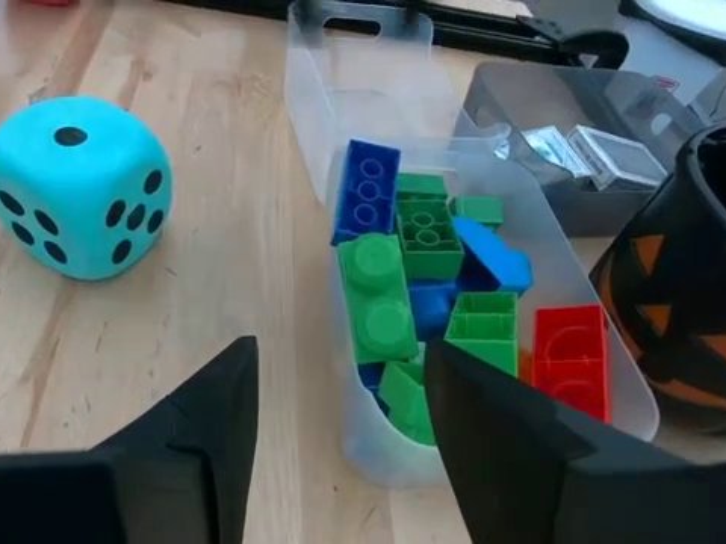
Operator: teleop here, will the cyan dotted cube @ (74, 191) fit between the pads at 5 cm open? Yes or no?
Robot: No.
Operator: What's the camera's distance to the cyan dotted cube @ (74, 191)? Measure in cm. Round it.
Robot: Roughly 25 cm.
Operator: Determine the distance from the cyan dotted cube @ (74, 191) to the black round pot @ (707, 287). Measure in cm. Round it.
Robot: Roughly 33 cm.
